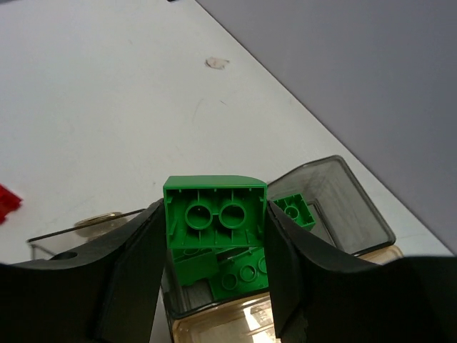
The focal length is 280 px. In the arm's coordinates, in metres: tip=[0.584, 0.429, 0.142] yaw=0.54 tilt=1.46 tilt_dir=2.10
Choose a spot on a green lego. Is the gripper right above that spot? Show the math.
Green lego: at (294, 205)
Spot straight below the gripper: (216, 206)
Gap right in the image ≈ 0.073 m
Gap up in the image ≈ 0.047 m
Image right, in the arm's axes = (cos(yaw), sin(yaw)) = (cos(0.54), sin(0.54)) = (0.858, 0.514)
Image up, in the arm's axes = (-sin(yaw), cos(yaw)) = (-0.514, 0.858)
Move = gap right · image right + gap up · image up = 0.073 · (0.858, 0.514) + 0.047 · (-0.514, 0.858) = (0.038, 0.078) m
Target = tip + move = (0.584, 0.429) + (0.038, 0.078) = (0.622, 0.507) m
Length of the move = √(0.038² + 0.078²) = 0.087 m
Lined up (within 0.02 m)? 0.087 ≥ 0.02, so no
